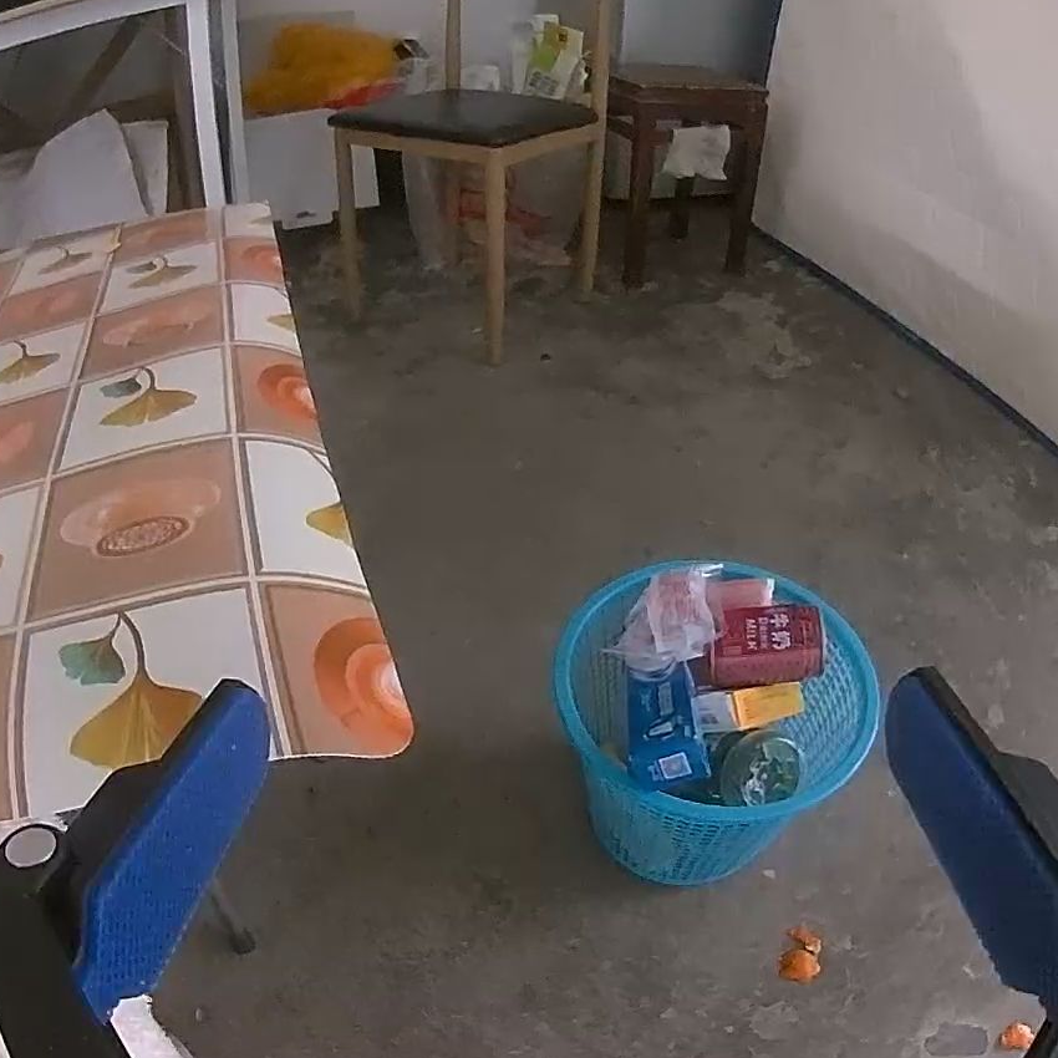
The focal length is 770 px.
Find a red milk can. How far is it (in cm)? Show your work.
Location: (764, 644)
Edges: (761, 608), (768, 684)
Size in pixels = sqrt((768 - 761)^2 + (684 - 608)^2) = 76 px
Real size: about 6.0 cm
Depth = focal length * real size / size in pixels = 770 * 6.0 / 76 = 60.8 cm
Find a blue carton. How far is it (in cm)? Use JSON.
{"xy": [660, 725], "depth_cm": 48.4}
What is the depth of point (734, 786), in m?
0.512
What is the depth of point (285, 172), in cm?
171.9
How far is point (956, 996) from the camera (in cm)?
50.6
